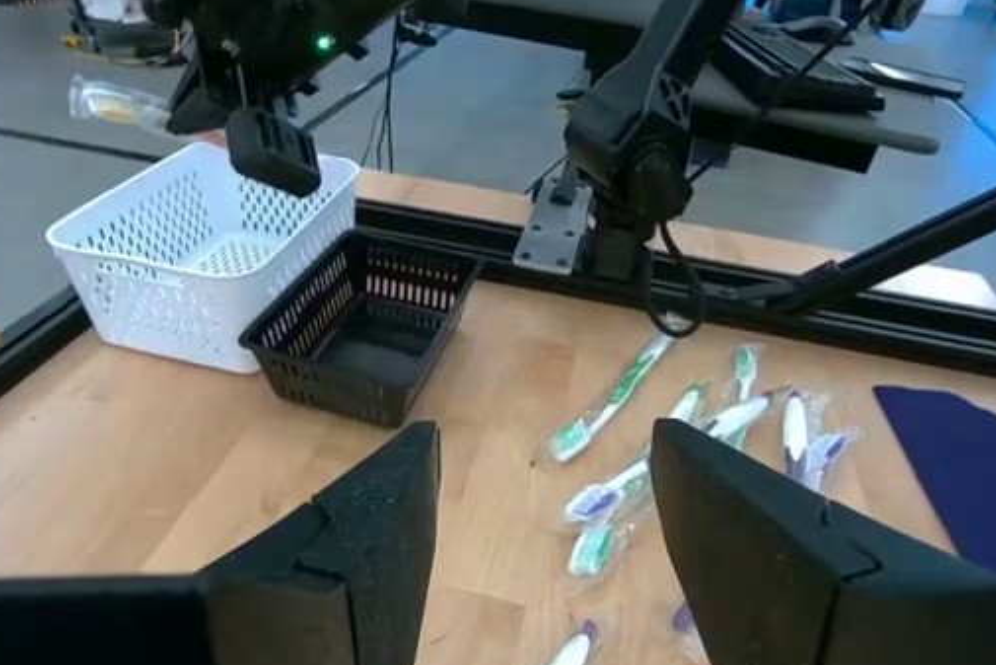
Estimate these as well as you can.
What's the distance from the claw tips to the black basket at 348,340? 37.5 centimeters
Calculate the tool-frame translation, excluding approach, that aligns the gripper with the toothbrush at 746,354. 18.5 centimeters right, then 12.3 centimeters down
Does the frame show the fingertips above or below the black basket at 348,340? Below
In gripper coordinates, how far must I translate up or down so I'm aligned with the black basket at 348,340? 11.2 centimeters down
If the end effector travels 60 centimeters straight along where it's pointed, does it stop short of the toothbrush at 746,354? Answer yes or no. No
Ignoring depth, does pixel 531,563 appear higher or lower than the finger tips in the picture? Lower
